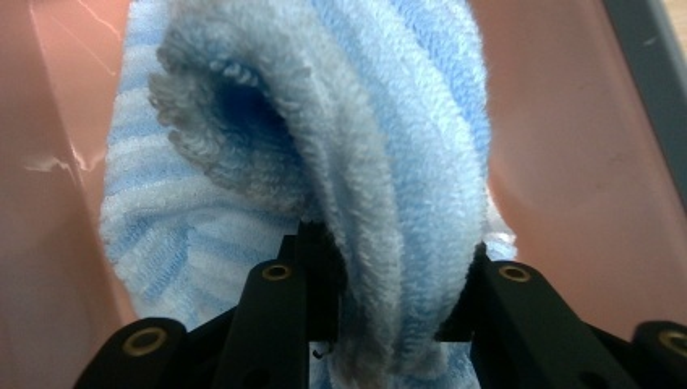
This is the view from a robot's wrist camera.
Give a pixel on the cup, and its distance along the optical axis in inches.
No cup in this image.
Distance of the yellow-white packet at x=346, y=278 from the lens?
Not in the image.
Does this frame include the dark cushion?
Nope.
